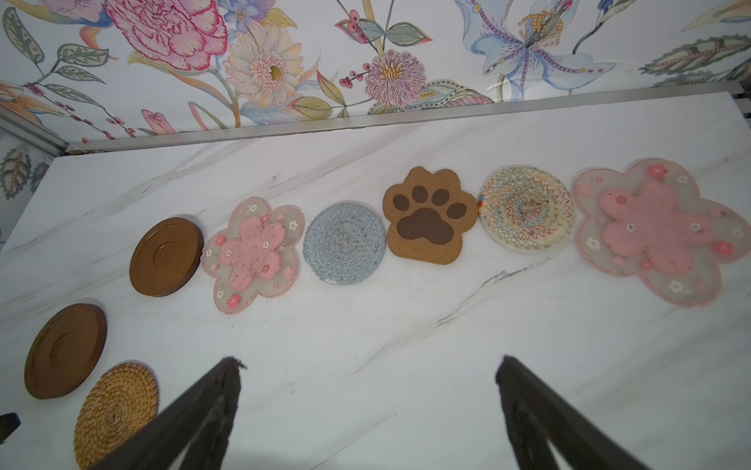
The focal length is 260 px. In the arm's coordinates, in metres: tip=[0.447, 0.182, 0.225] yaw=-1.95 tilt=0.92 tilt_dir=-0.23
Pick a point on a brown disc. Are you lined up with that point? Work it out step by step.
Brown disc: at (165, 257)
Spot straight below the gripper: (401, 360)
Error right in the image ≈ -0.329 m
Error up in the image ≈ 0.128 m
Image right, in the arm's axes = (cos(yaw), sin(yaw)) = (cos(-1.95), sin(-1.95)) = (-0.370, -0.929)
Image up, in the arm's axes = (-sin(yaw), cos(yaw)) = (0.929, -0.370)
Move = error right · image right + error up · image up = -0.329 · (-0.370, -0.929) + 0.128 · (0.929, -0.370) = (0.241, 0.258) m
Goal = tip + move = (0.447, 0.182) + (0.241, 0.258) = (0.688, 0.440) m
Distance to move = √(0.241² + 0.258²) = 0.353 m
Lined up (within 0.02 m)? 0.353 ≥ 0.02, so no
